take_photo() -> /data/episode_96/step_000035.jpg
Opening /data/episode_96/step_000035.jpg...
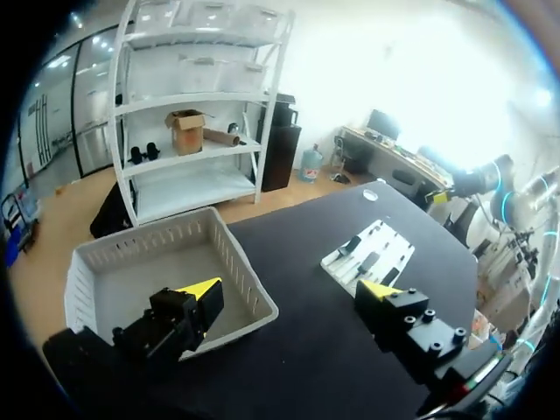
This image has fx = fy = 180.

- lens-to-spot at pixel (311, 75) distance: 1710 millimetres.
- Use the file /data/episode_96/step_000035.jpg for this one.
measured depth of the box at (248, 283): 252 millimetres.
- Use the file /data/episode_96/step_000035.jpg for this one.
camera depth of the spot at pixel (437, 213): 2037 millimetres.
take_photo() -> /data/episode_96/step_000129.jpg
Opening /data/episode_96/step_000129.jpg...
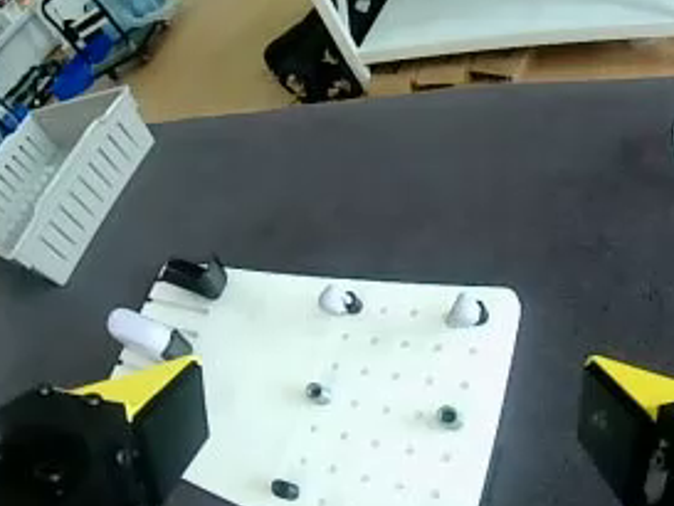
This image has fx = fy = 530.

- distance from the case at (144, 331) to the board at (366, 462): 174 millimetres.
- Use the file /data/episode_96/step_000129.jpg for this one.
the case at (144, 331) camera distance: 342 millimetres.
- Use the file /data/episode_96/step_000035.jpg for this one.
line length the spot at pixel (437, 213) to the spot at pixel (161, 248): 2993 millimetres.
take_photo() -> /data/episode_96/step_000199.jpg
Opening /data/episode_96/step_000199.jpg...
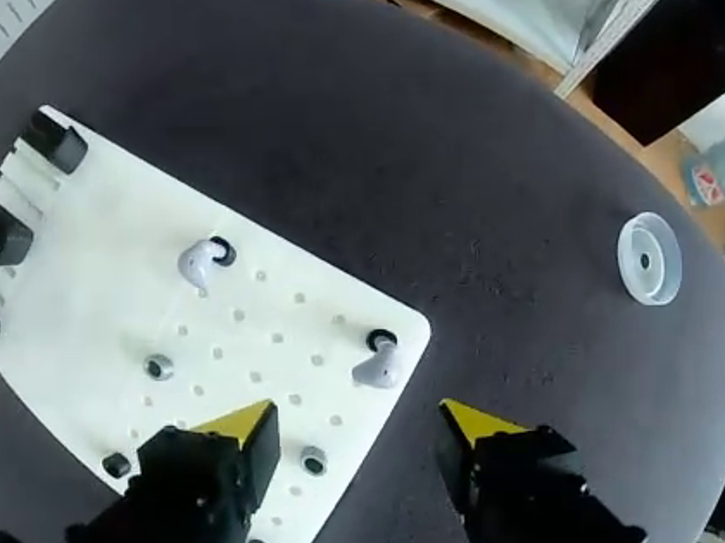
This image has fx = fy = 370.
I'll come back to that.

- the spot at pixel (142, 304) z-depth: 152 millimetres.
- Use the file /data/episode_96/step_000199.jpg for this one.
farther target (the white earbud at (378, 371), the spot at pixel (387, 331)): The spot at pixel (387, 331).
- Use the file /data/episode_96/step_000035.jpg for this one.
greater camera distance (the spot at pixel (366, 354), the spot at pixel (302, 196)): The spot at pixel (302, 196).
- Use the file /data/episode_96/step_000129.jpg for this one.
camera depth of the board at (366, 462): 266 millimetres.
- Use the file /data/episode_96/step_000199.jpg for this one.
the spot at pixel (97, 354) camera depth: 144 millimetres.
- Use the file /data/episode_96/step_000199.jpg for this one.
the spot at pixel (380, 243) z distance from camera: 176 millimetres.
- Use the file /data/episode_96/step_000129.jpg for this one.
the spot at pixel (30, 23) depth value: 3729 millimetres.
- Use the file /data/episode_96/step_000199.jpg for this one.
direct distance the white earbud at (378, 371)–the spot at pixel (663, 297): 205 millimetres.
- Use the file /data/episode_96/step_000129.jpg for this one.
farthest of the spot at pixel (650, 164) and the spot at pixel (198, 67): The spot at pixel (198, 67).
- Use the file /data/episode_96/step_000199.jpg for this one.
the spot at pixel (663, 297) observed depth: 183 millimetres.
